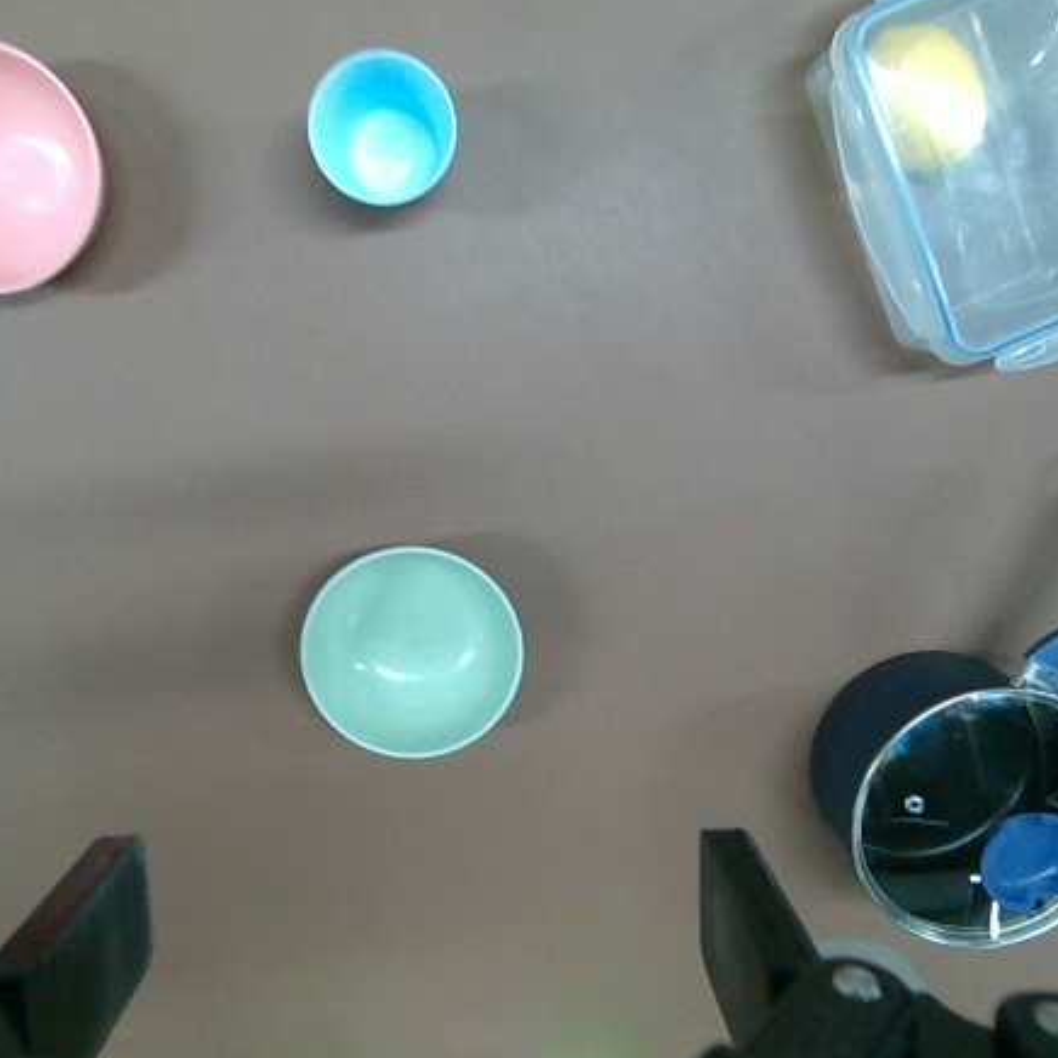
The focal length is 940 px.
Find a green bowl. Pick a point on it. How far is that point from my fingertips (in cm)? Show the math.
Where the fingertips would meet: pixel (427, 843), depth ≈ 16.4 cm
Green bowl: pixel (411, 641), depth ≈ 61.6 cm
Ahead = object depth - fingertip depth = 61.6 - 16.4 = 45.2 cm
Right of the fingertips ≈ -4.0 cm
Down from the fingertips ≈ 3.2 cm
Total distance = sqrt(ahead^2 + right^2 + down^2) = sqrt(45.2^2 + (-4.0)^2 + 3.2^2) = 45.5 cm
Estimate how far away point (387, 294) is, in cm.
58.0
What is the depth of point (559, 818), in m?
0.647
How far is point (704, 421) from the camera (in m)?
0.597
